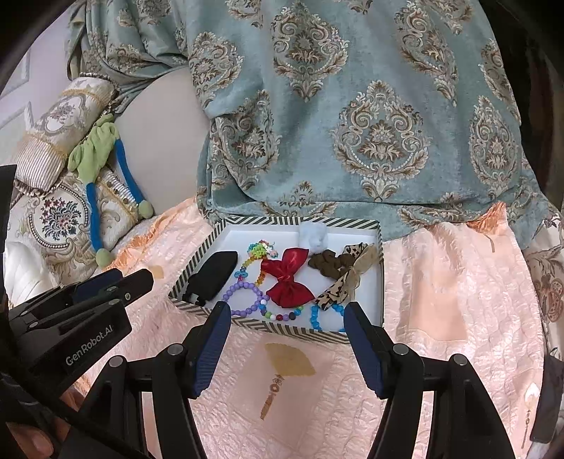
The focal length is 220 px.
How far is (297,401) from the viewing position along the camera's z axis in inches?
8.08

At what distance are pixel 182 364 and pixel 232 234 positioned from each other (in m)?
0.424

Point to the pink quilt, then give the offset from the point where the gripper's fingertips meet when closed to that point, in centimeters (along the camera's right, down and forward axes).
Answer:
(441, 318), offset (22.0, 5.9, 10.7)

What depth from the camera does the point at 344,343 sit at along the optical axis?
0.247m

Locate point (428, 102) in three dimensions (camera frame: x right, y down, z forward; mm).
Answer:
(286, -293, 282)

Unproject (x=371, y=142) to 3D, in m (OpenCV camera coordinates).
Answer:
(0.182, -0.225, 0.387)

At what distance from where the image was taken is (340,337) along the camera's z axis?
0.237m

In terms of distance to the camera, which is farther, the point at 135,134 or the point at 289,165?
the point at 135,134

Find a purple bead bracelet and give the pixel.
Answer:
(243, 293)

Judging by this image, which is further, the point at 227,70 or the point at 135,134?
the point at 135,134

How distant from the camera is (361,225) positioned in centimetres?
38.3

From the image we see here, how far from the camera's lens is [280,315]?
0.296m

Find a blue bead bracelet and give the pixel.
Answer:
(323, 316)

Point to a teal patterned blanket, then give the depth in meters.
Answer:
[353,106], 0.368 meters

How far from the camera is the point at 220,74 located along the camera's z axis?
388 millimetres

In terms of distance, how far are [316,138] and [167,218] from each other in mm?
498

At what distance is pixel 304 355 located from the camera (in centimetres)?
25.3

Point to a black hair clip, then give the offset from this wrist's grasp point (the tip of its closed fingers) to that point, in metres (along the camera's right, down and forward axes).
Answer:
[212, 277], offset (-0.119, 0.008, 0.212)

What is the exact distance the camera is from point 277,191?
0.506 meters

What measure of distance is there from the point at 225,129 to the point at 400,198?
41.9 centimetres

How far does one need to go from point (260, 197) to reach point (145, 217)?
21.69 inches

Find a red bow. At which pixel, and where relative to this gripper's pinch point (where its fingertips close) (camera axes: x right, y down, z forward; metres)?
(287, 279), offset (0.005, 0.006, 0.190)
